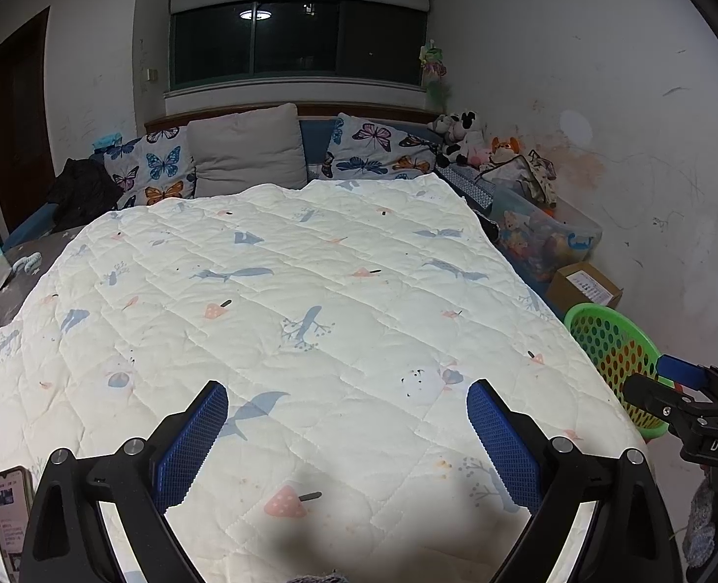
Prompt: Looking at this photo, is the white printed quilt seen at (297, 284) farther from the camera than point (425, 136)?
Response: nope

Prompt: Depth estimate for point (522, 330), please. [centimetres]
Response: 31.1 centimetres

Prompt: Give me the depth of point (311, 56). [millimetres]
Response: 1824 millimetres

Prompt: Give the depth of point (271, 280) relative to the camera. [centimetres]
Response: 34.5 centimetres

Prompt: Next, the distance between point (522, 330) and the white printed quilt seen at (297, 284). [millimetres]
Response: 266 millimetres

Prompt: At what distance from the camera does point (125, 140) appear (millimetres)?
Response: 1279 millimetres

